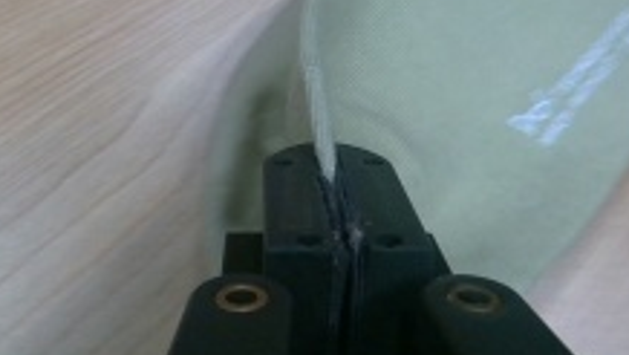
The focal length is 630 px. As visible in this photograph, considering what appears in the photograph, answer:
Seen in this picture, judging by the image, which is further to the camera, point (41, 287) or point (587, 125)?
point (587, 125)

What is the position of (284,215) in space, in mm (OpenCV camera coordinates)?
(-4, 5, 88)

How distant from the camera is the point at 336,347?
82 millimetres

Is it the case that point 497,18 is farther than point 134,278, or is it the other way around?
point 497,18

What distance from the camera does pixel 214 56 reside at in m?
0.152

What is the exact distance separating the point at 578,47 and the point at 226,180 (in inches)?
3.87

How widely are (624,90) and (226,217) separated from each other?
0.351 ft

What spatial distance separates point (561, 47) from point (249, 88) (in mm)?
81

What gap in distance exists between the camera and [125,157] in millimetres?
139

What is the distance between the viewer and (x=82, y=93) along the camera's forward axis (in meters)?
0.142

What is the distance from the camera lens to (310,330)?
0.081m

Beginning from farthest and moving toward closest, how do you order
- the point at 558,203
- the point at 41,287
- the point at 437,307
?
the point at 558,203
the point at 41,287
the point at 437,307

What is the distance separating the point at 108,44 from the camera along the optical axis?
14.8 cm

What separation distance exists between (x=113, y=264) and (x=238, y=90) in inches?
1.95

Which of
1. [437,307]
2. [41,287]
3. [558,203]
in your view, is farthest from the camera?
[558,203]

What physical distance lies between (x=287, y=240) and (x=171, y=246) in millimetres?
59

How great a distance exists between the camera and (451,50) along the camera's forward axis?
6.15 inches

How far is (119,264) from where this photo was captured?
131mm

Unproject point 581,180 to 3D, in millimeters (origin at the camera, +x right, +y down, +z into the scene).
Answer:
(62, 1, 151)

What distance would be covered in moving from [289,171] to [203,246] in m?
0.042

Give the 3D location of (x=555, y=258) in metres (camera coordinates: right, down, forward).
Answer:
(0.053, 0.018, 0.142)

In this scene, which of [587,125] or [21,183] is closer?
[21,183]

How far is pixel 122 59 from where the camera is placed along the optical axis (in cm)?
14.7
